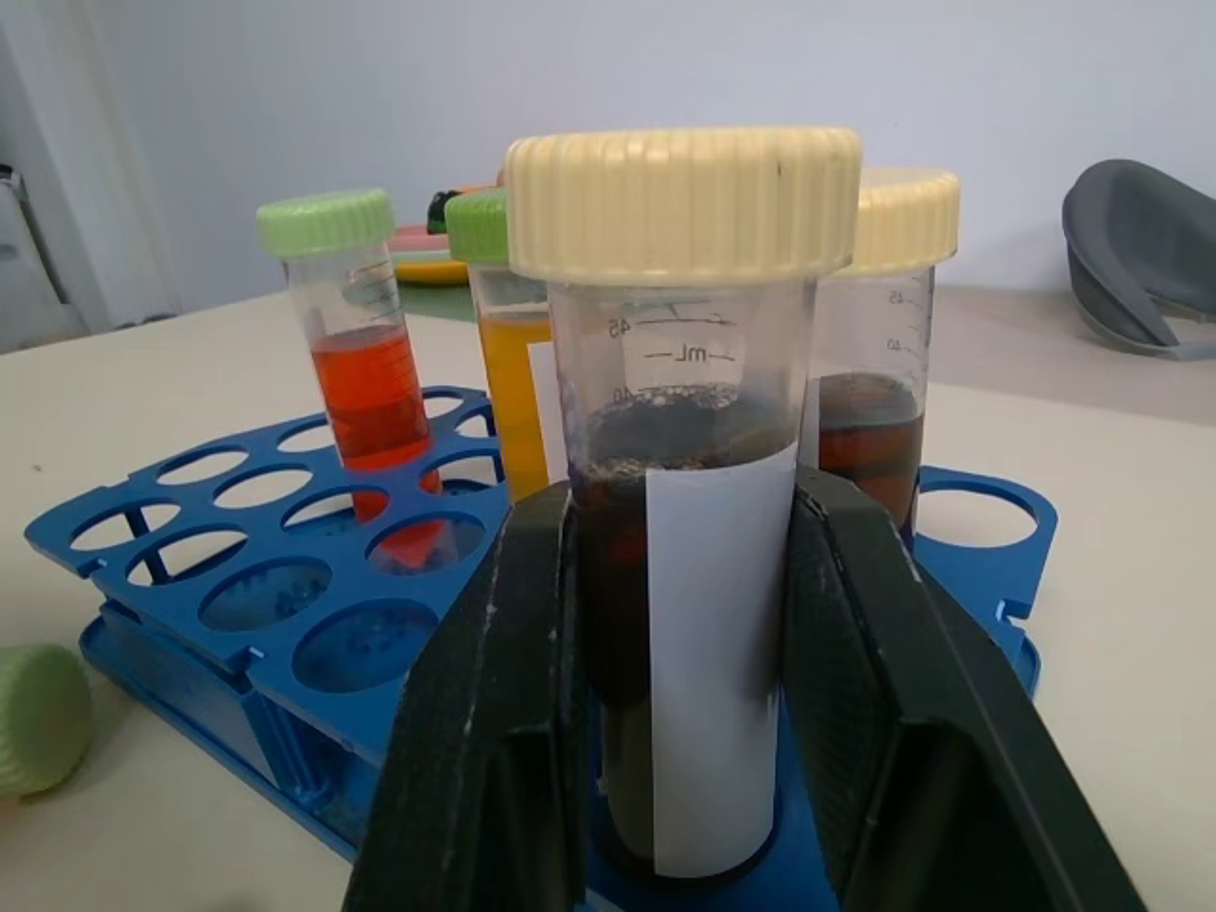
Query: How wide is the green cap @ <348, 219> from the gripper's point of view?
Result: 1.6 centimeters.
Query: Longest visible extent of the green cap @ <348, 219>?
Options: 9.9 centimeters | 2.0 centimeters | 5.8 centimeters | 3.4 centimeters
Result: 3.4 centimeters
